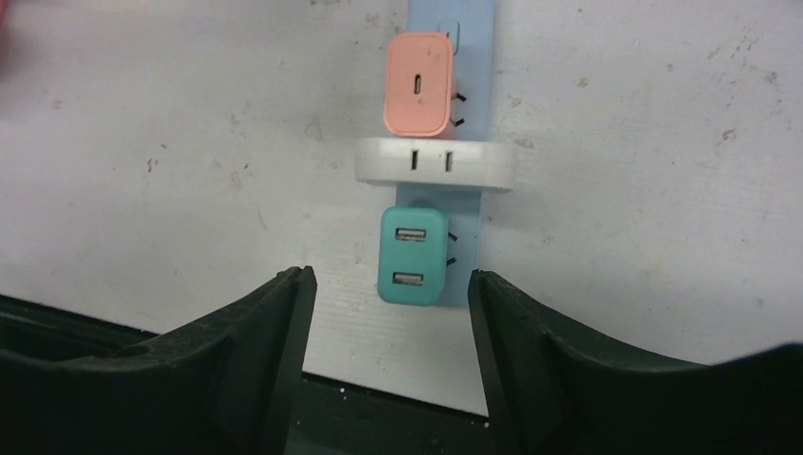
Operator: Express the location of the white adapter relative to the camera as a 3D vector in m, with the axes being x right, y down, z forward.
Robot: (0.014, -0.023, 0.152)
